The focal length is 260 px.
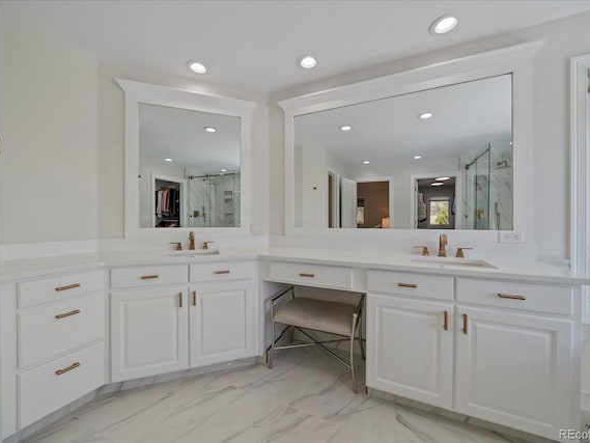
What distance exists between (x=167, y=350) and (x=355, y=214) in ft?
5.62

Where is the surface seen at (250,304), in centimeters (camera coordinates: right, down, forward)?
(-34, 63, 201)

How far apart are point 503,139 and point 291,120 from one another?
163cm

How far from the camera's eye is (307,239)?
242cm

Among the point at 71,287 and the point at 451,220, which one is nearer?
the point at 71,287

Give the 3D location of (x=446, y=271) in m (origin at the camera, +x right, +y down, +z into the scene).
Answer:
(0.82, 0.27, 1.44)

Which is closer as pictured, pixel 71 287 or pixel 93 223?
pixel 71 287

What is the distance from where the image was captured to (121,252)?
2054mm

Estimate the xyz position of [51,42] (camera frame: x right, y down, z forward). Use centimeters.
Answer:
(-165, -122, 179)

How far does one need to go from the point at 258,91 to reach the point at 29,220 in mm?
2021

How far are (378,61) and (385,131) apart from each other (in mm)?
531

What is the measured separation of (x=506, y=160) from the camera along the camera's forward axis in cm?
175

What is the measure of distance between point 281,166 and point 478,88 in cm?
161

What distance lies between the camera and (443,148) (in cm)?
193

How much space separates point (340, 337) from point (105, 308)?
1793 millimetres

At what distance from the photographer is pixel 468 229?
1863mm

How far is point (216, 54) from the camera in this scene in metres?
2.02

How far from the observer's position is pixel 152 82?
2242 mm

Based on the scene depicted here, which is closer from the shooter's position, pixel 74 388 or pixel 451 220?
pixel 74 388

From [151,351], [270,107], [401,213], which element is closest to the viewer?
[151,351]

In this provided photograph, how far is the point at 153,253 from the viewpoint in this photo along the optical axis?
6.92 ft

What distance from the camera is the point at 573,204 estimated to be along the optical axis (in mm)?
1591

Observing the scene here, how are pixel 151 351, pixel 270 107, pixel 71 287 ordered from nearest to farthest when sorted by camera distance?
1. pixel 71 287
2. pixel 151 351
3. pixel 270 107
